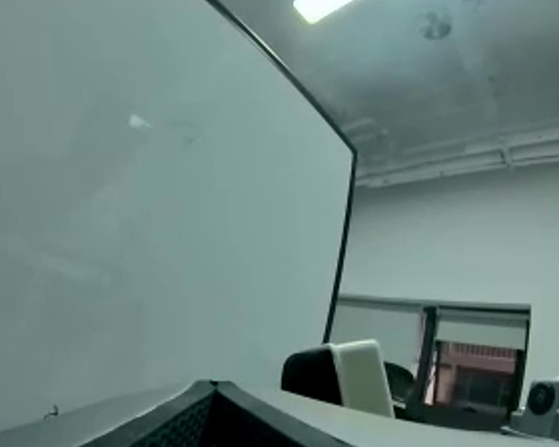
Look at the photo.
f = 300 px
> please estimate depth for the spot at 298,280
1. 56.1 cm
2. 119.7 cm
1
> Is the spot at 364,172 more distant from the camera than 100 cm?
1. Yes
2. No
1
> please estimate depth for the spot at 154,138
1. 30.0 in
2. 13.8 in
2
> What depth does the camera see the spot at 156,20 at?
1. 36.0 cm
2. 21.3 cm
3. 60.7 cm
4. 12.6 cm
1
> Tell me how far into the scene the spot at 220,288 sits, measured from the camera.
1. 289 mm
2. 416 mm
2
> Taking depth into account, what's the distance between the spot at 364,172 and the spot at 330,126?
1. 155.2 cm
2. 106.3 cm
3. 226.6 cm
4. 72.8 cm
3
